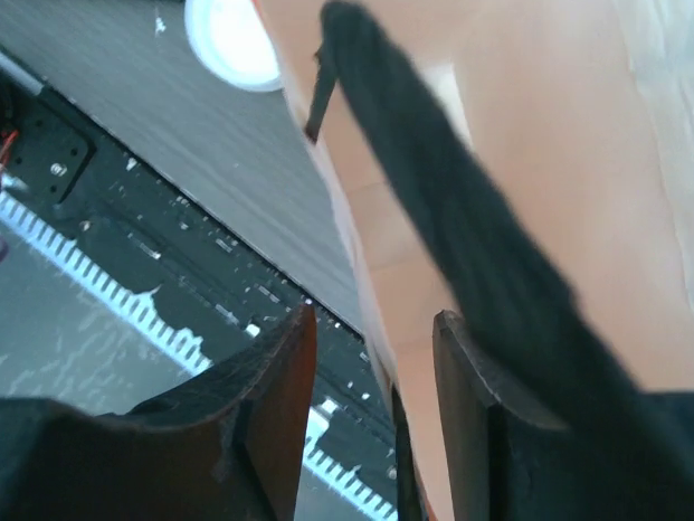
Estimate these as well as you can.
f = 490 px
<question>How far to the left or right of where the gripper is pointing is the white sip lid near <229, 40>? (Unit: cm) A rough figure will do. Number only. Count right as positive.</question>
<answer>-11</answer>
<question>10 cm forward along the gripper axis — would that still leave it short of the white sip lid near <229, 40>?</question>
<answer>yes</answer>
